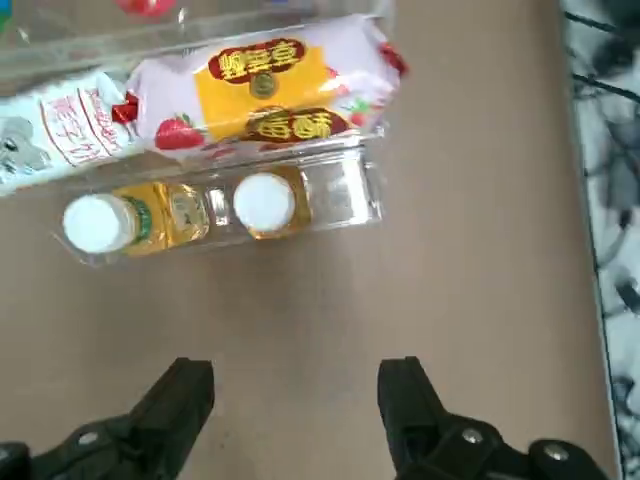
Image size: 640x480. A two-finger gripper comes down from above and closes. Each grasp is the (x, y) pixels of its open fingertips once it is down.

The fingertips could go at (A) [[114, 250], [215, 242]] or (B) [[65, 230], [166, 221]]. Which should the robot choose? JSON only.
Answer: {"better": "B", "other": "finger_hits_object"}

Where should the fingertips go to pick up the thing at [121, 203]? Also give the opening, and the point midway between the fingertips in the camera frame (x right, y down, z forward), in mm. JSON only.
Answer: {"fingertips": [[107, 264], [130, 178]], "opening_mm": 67, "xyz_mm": [-153, -16, 288]}

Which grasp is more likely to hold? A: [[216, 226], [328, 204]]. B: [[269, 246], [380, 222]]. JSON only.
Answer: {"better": "A", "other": "slips"}

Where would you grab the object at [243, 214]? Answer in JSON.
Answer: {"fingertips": [[266, 161], [273, 245]]}

